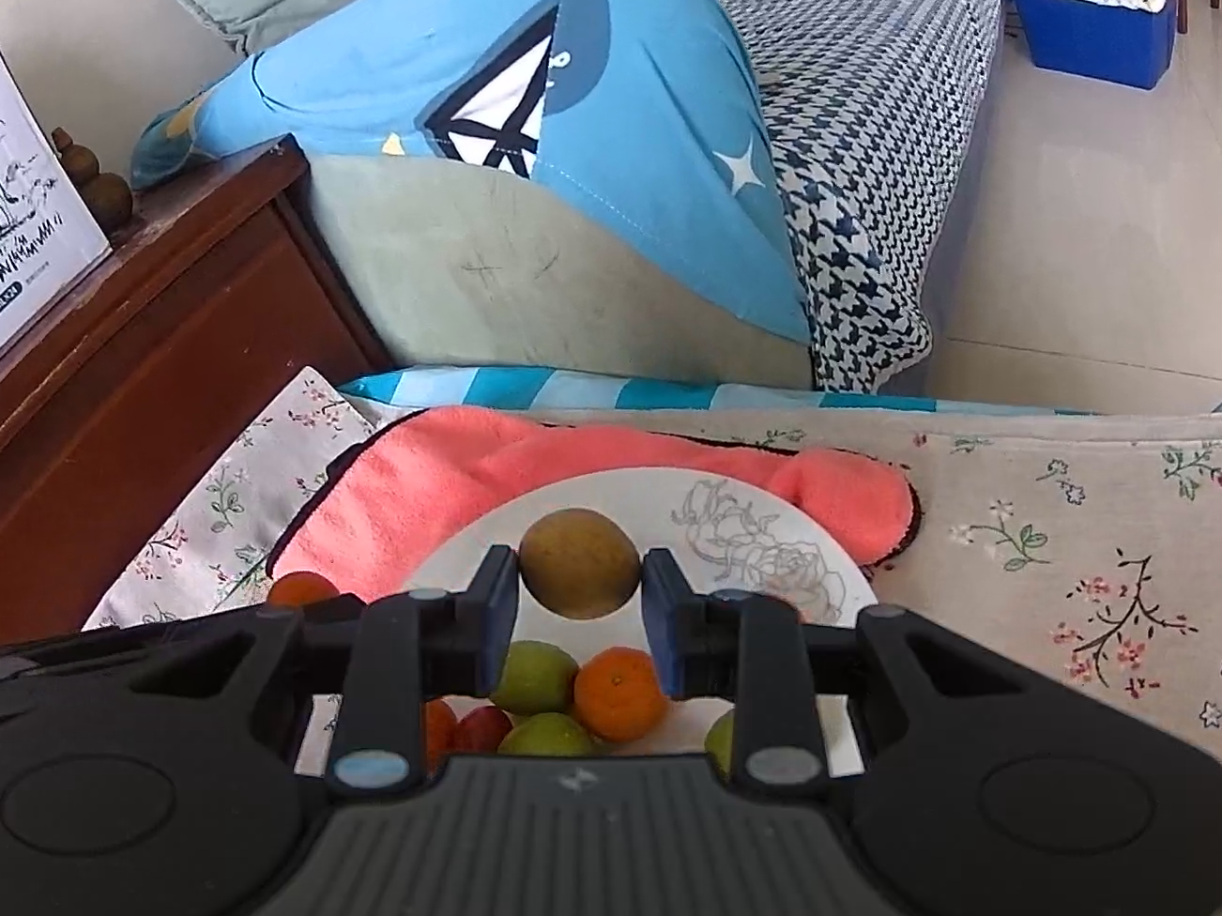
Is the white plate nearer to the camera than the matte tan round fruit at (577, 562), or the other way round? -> matte tan round fruit
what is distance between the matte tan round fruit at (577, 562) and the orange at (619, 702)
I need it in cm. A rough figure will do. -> 9
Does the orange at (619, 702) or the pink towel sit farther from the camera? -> pink towel
